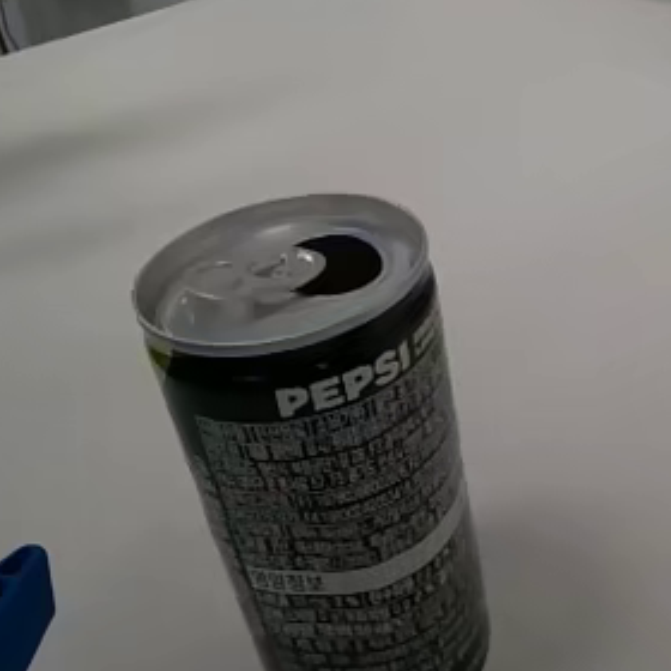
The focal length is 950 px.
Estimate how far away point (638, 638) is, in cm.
20.9
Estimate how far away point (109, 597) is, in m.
0.24
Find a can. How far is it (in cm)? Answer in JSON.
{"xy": [310, 394], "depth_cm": 14.7}
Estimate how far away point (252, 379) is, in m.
0.15
